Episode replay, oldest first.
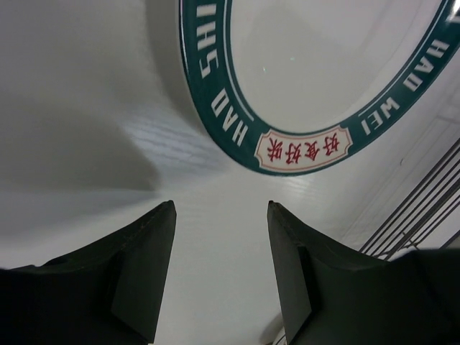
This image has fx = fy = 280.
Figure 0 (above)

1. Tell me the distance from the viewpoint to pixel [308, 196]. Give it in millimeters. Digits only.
235
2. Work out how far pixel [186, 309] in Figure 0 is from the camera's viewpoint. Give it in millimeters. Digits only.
258
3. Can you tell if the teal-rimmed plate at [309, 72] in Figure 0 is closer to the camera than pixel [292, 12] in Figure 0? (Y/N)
N
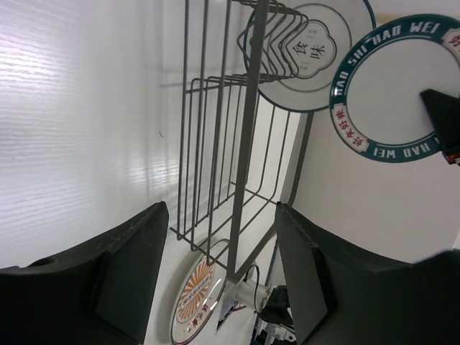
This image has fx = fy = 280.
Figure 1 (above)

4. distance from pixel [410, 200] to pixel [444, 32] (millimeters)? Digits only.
745
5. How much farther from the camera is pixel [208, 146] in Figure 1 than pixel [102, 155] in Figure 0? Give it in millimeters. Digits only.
284
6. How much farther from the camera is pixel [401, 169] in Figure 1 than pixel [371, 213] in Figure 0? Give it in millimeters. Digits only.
603
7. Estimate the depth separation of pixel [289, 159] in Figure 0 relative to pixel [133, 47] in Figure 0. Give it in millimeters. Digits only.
63
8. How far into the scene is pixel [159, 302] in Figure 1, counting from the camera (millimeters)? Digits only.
415
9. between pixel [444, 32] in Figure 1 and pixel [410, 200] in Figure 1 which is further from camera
pixel [410, 200] in Figure 1
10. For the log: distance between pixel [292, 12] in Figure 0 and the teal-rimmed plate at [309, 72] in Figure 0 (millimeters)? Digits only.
34
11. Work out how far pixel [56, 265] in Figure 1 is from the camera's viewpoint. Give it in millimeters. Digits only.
69
